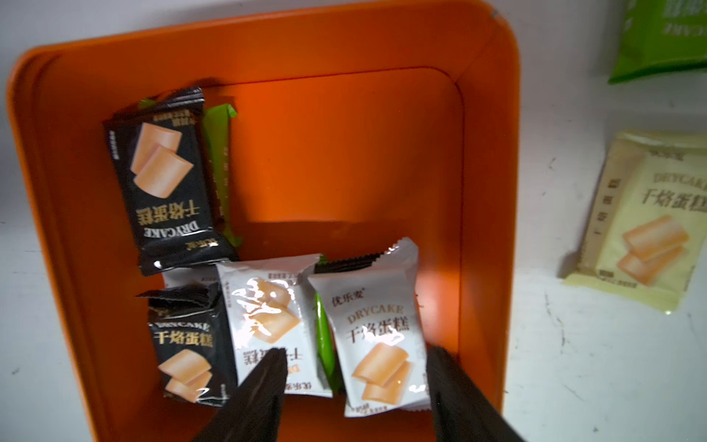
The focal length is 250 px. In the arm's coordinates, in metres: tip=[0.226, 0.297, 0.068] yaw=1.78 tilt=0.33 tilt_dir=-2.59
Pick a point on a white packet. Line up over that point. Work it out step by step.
White packet: at (268, 292)
Where the gripper would land: (360, 325)
Gap right in the picture ≈ -0.045 m
Gap up in the picture ≈ 0.014 m
Picture right, in the arm's axes = (cos(yaw), sin(yaw)) = (cos(1.78), sin(1.78)) = (-0.208, 0.978)
Picture up, in the arm's axes = (-sin(yaw), cos(yaw)) = (-0.978, -0.208)
Move = gap right * picture right + gap up * picture up = -0.045 * (-0.208, 0.978) + 0.014 * (-0.978, -0.208) = (-0.004, -0.047) m
Target = tip + move = (0.226, 0.297) + (-0.004, -0.047) = (0.222, 0.250) m
Length of the move = sqrt((-0.004)^2 + (-0.047)^2) = 0.047 m
Lined up before moving (within 0.02 m)? 0.047 >= 0.02, so no
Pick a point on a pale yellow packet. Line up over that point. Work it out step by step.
Pale yellow packet: at (646, 229)
Where the gripper would land: (360, 325)
Gap right in the picture ≈ 0.135 m
Gap up in the picture ≈ 0.042 m
Picture right, in the arm's axes = (cos(yaw), sin(yaw)) = (cos(1.78), sin(1.78)) = (-0.208, 0.978)
Picture up, in the arm's axes = (-sin(yaw), cos(yaw)) = (-0.978, -0.208)
Move = gap right * picture right + gap up * picture up = 0.135 * (-0.208, 0.978) + 0.042 * (-0.978, -0.208) = (-0.069, 0.123) m
Target = tip + move = (0.226, 0.297) + (-0.069, 0.123) = (0.157, 0.420) m
Length of the move = sqrt((-0.069)^2 + 0.123^2) = 0.141 m
Lined up before moving (within 0.02 m)? 0.141 >= 0.02, so no
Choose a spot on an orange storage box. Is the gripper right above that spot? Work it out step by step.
Orange storage box: at (371, 94)
Where the gripper would land: (360, 325)
Gap right in the picture ≈ 0.002 m
Gap up in the picture ≈ 0.105 m
Picture right, in the arm's axes = (cos(yaw), sin(yaw)) = (cos(1.78), sin(1.78)) = (-0.208, 0.978)
Picture up, in the arm's axes = (-sin(yaw), cos(yaw)) = (-0.978, -0.208)
Move = gap right * picture right + gap up * picture up = 0.002 * (-0.208, 0.978) + 0.105 * (-0.978, -0.208) = (-0.103, -0.020) m
Target = tip + move = (0.226, 0.297) + (-0.103, -0.020) = (0.123, 0.277) m
Length of the move = sqrt((-0.103)^2 + (-0.020)^2) = 0.105 m
Lined up (within 0.02 m)? 0.105 >= 0.02, so no
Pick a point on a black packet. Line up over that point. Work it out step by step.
Black packet: at (153, 137)
Where the gripper would land: (360, 325)
Gap right in the picture ≈ -0.097 m
Gap up in the picture ≈ 0.081 m
Picture right, in the arm's axes = (cos(yaw), sin(yaw)) = (cos(1.78), sin(1.78)) = (-0.208, 0.978)
Picture up, in the arm's axes = (-sin(yaw), cos(yaw)) = (-0.978, -0.208)
Move = gap right * picture right + gap up * picture up = -0.097 * (-0.208, 0.978) + 0.081 * (-0.978, -0.208) = (-0.059, -0.112) m
Target = tip + move = (0.226, 0.297) + (-0.059, -0.112) = (0.167, 0.185) m
Length of the move = sqrt((-0.059)^2 + (-0.112)^2) = 0.127 m
Lined up before moving (within 0.02 m)? 0.127 >= 0.02, so no
